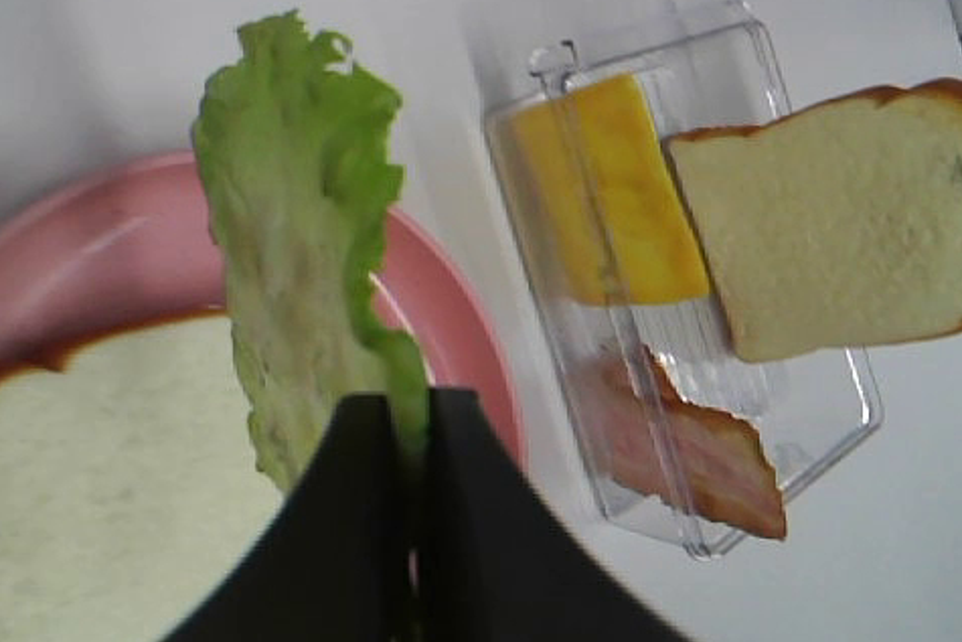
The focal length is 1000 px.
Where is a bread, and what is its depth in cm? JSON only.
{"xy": [882, 215], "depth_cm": 39.7}
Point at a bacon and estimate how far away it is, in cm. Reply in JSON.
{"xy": [730, 472], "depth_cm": 33.5}
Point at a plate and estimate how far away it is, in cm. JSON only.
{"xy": [108, 254], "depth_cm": 29.6}
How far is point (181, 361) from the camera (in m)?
0.286
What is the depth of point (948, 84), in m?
0.385
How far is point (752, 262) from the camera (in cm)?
44.1
